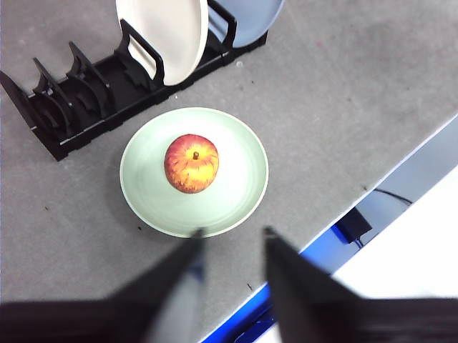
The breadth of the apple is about 0.07 m.
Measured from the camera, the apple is 0.40 m away.
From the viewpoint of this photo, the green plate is 0.44 m away.
